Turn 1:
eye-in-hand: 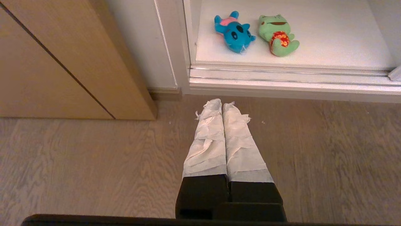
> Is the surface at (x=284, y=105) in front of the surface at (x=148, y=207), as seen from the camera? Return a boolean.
False
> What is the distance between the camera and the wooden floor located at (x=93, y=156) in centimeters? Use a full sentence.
The wooden floor located at (x=93, y=156) sits 75.4 cm from the camera.
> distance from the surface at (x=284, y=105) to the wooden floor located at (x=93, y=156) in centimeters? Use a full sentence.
The distance separating the surface at (x=284, y=105) and the wooden floor located at (x=93, y=156) is roughly 76.2 cm.
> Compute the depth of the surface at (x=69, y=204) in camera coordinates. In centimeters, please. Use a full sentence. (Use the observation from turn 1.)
The surface at (x=69, y=204) has a depth from the camera of 68.9 cm.
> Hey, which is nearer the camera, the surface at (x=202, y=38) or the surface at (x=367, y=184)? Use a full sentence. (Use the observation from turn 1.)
Comparing the surface at (x=202, y=38) with the surface at (x=367, y=184), the nearer to the camera is the surface at (x=367, y=184).
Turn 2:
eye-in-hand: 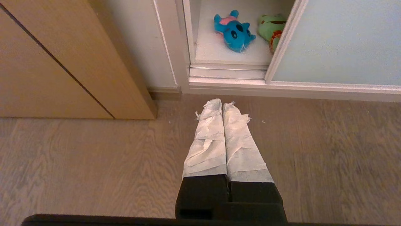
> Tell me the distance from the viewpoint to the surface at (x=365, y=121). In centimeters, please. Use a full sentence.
The scene depth at the surface at (x=365, y=121) is 78.1 cm.
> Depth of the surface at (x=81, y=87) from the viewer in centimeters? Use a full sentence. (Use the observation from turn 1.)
The camera is separated from the surface at (x=81, y=87) by 58.4 cm.
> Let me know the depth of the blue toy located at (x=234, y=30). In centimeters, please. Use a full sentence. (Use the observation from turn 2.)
The image puts the blue toy located at (x=234, y=30) at a depth of 76.8 cm.
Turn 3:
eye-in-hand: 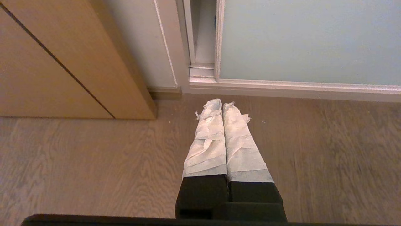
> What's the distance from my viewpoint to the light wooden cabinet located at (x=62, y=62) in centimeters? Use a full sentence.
The camera is separated from the light wooden cabinet located at (x=62, y=62) by 48.9 cm.
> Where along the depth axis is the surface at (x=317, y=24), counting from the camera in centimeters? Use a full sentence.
Measured from the camera, the surface at (x=317, y=24) is 53.7 cm away.
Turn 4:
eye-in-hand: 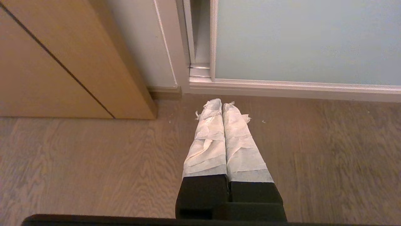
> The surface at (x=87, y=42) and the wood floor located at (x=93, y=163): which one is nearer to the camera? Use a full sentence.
Looking at the surface at (x=87, y=42) and the wood floor located at (x=93, y=163), what sits nearer the lens is the surface at (x=87, y=42).
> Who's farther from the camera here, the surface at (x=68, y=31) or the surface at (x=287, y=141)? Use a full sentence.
Of the two, the surface at (x=68, y=31) and the surface at (x=287, y=141), the farther is the surface at (x=287, y=141).
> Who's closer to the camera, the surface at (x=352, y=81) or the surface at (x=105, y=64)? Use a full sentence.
From the camera's viewpoint, the closer of the surface at (x=352, y=81) and the surface at (x=105, y=64) is the surface at (x=105, y=64).
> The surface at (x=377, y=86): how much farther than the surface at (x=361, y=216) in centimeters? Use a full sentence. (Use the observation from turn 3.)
The distance from the camera to the surface at (x=377, y=86) exceeds that to the surface at (x=361, y=216) by 12.2 cm.
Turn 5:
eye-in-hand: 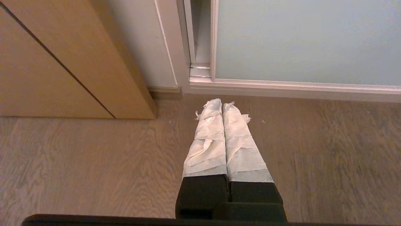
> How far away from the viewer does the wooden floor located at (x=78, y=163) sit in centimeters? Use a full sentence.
The depth of the wooden floor located at (x=78, y=163) is 74.4 cm.
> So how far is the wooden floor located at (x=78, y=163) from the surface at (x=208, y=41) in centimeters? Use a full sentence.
A straight line from the wooden floor located at (x=78, y=163) to the surface at (x=208, y=41) would be 69.9 cm long.
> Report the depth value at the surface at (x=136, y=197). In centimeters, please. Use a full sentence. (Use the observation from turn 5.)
The range from the camera to the surface at (x=136, y=197) is 68.9 cm.
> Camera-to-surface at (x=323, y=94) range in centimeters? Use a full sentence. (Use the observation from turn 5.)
From the lens, the surface at (x=323, y=94) is about 79.9 cm away.
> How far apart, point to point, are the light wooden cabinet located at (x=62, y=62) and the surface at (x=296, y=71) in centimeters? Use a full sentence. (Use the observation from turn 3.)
The light wooden cabinet located at (x=62, y=62) and the surface at (x=296, y=71) are 71.4 cm apart.
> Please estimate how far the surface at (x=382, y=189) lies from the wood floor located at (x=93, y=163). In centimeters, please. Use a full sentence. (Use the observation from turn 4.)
In the real scene, the surface at (x=382, y=189) and the wood floor located at (x=93, y=163) are separated by 100.1 cm, point to point.
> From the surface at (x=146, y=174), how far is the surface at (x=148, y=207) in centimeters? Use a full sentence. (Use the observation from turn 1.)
distance from the surface at (x=146, y=174) to the surface at (x=148, y=207) is roughly 10.6 cm
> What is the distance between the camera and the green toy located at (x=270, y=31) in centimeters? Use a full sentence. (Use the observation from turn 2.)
The depth of the green toy located at (x=270, y=31) is 79.3 cm.
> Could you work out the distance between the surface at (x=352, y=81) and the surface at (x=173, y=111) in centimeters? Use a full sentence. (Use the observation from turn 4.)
The estimated distance from the surface at (x=173, y=111) to the surface at (x=352, y=81) is 69.0 cm.
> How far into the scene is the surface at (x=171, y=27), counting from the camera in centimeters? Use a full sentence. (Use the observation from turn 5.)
The surface at (x=171, y=27) sits 54.1 cm from the camera.
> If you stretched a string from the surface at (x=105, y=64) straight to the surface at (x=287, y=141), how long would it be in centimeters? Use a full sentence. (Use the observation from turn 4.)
Measured point to point, the surface at (x=105, y=64) and the surface at (x=287, y=141) are 65.1 cm apart.
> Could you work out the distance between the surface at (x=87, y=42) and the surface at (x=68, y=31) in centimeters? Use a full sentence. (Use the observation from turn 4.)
The surface at (x=87, y=42) and the surface at (x=68, y=31) are 3.7 cm apart.
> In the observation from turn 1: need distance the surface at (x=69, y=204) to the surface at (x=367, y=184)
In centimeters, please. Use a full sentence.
The estimated distance from the surface at (x=367, y=184) to the surface at (x=69, y=204) is 101.6 cm.
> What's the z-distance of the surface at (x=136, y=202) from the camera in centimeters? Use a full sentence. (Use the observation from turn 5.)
The surface at (x=136, y=202) is at a depth of 68.1 cm.
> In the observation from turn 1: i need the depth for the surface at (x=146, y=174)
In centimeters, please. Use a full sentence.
The scene depth at the surface at (x=146, y=174) is 72.0 cm.
